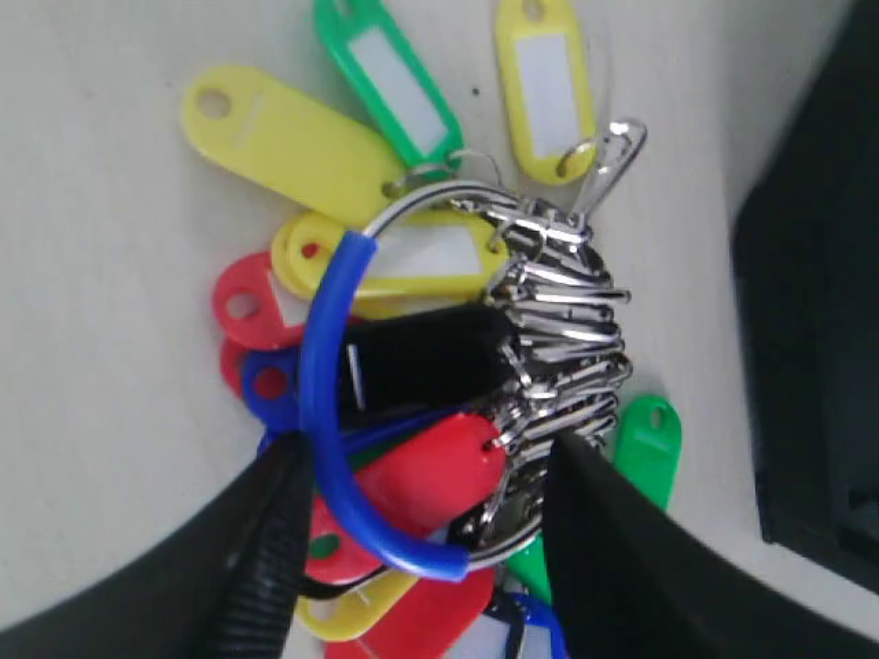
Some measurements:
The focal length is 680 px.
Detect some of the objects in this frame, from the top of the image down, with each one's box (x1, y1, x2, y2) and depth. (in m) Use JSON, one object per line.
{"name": "green key tag", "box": [315, 0, 463, 167], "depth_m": 0.144}
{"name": "yellow key tag", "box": [496, 0, 596, 185], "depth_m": 0.164}
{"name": "yellow key tag", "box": [181, 65, 405, 228], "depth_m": 0.134}
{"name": "metal key ring", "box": [555, 137, 600, 178], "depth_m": 0.167}
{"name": "metal key ring", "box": [445, 147, 504, 187], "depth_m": 0.154}
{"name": "metal key ring", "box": [298, 180, 540, 582], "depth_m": 0.124}
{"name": "yellow key tag", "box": [287, 210, 508, 303], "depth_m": 0.144}
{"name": "metal key ring", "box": [486, 217, 515, 253], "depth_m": 0.153}
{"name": "red key tag", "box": [212, 253, 309, 350], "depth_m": 0.140}
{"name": "red key tag", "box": [220, 338, 249, 398], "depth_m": 0.142}
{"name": "green key tag", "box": [614, 395, 683, 509], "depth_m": 0.189}
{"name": "red key tag", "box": [306, 413, 507, 585], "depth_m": 0.139}
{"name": "red key tag", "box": [324, 568, 494, 659], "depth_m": 0.156}
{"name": "yellow key tag", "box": [295, 570, 418, 643], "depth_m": 0.153}

